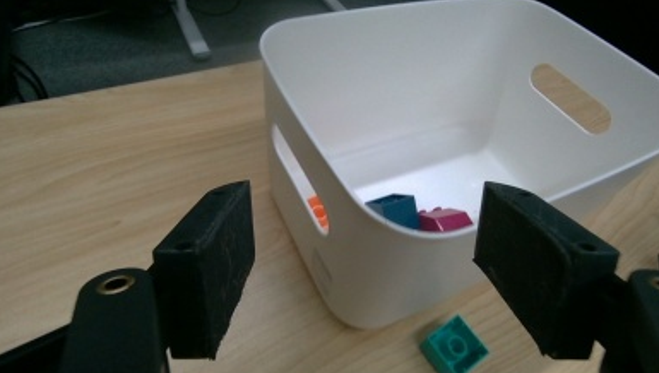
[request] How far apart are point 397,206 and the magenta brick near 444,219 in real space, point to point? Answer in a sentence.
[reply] Between point 397,206 and the magenta brick near 444,219, the distance is 3.9 cm.
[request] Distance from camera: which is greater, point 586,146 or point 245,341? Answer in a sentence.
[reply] Of point 586,146 and point 245,341, the one sitting further away is point 586,146.
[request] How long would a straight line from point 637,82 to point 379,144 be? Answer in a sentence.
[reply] Taking depth into account, point 637,82 and point 379,144 are 20.9 cm apart.
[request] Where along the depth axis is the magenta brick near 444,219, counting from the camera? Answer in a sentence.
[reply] The camera depth at the magenta brick near 444,219 is 29.6 cm.
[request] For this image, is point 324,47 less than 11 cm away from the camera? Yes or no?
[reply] no
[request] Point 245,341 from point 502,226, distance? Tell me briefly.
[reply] Between point 245,341 and point 502,226, the distance is 21.8 cm.
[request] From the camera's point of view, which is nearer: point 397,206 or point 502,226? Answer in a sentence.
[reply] Comparing point 397,206 and point 502,226, the smaller distance from the camera belongs to point 502,226.
